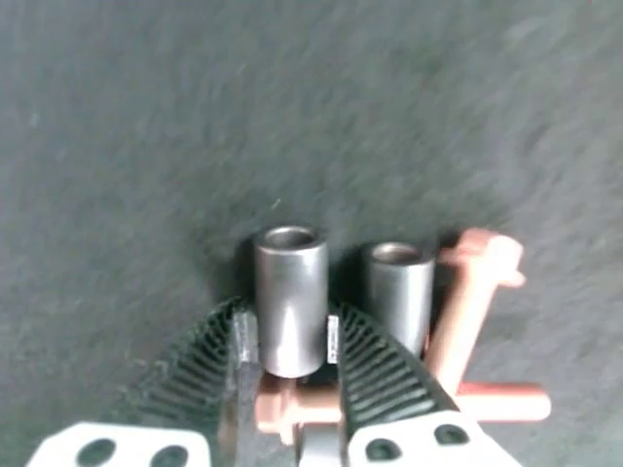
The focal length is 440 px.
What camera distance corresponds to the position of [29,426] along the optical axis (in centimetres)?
14.5

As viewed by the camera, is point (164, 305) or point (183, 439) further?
point (164, 305)

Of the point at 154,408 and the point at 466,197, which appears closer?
the point at 154,408

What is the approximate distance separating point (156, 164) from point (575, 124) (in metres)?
0.123

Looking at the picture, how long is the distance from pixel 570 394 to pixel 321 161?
121mm

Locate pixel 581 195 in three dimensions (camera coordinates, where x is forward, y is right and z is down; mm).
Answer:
(136, 84, -10)

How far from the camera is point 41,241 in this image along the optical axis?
130mm

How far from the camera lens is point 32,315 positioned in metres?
0.136

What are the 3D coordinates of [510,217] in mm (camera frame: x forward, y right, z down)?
(137, 63, -3)

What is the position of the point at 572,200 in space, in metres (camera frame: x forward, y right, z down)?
(0.136, 0.081, -0.008)

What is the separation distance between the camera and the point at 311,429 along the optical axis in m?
0.116

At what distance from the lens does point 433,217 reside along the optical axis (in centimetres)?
13.6

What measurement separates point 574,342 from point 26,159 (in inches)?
7.13

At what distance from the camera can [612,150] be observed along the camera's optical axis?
13.2 cm

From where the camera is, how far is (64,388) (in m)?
0.144

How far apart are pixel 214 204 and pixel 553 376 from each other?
0.424 ft

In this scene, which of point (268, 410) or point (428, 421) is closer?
point (428, 421)

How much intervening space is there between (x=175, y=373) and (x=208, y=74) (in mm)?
79

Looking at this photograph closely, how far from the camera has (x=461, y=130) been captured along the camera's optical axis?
13.1cm

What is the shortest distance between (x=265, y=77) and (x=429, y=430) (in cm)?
9.6

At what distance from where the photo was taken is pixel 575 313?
0.484ft
